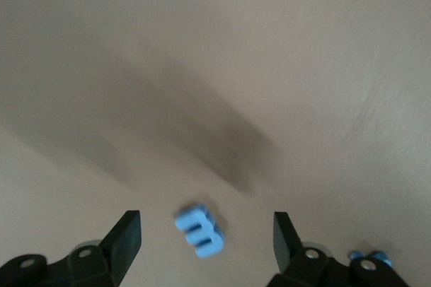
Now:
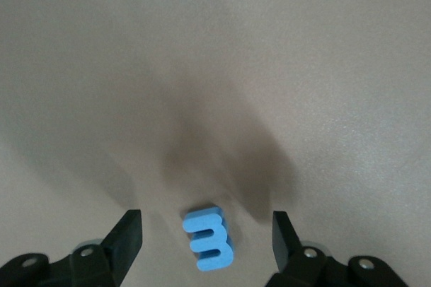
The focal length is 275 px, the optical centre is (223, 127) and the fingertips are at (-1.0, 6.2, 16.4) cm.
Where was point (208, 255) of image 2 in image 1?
[202, 244]
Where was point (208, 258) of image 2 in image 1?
[202, 246]
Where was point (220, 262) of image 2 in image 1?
[213, 248]
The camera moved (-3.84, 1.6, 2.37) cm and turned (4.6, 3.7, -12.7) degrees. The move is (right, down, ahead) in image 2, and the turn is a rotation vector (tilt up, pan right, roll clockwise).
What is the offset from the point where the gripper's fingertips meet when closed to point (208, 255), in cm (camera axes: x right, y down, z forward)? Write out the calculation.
Match in image 1: (202, 244)
Lens distortion: small
Without the rotation = (202, 244) rotated by (-4.6, -3.7, 12.7) degrees = (154, 262)
Parallax in x = 154 - 208 = -54 px
Pixels from centre = 154 - 223 = -69 px
Depth = (focal length * move right - pixels from centre * move ahead) / parallax = (275 * (-3.84) - (-69) * 2.37) / (-54) = (-1056 - (-163.53)) / (-54) = -892.47 / (-54) = 16.5 cm
Right of the camera = (x - centre x) * depth / focal length = (208 - 223) * 16.5 / 275 = -0.9 cm
Down from the camera = (y - centre y) * depth / focal length = (255 - 127) * 16.5 / 275 = 7.7 cm
Offset = (right, down, depth) - fingertips = (-0.9, 7.7, 16.5) - (-1.0, 6.2, 16.4) = (0.1, 1.5, 0.1) cm
Would closing now pinch that exact spot? maybe
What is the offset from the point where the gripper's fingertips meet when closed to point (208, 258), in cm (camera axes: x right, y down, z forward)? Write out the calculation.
Match in image 1: (202, 246)
Lens distortion: small
Without the rotation = (202, 246) rotated by (-4.6, -3.7, 12.7) degrees = (153, 264)
Parallax in x = 153 - 208 = -55 px
Pixels from centre = 153 - 223 = -70 px
Depth = (focal length * move right - pixels from centre * move ahead) / parallax = (275 * (-3.84) - (-70) * 2.37) / (-55) = (-1056 - (-165.9)) / (-55) = -890.1 / (-55) = 16.2 cm
Right of the camera = (x - centre x) * depth / focal length = (208 - 223) * 16.2 / 275 = -0.9 cm
Down from the camera = (y - centre y) * depth / focal length = (258 - 127) * 16.2 / 275 = 7.7 cm
Offset = (right, down, depth) - fingertips = (-0.9, 7.7, 16.2) - (-1.0, 6.2, 16.4) = (0.1, 1.5, -0.2) cm
Would closing now pinch that exact spot? maybe
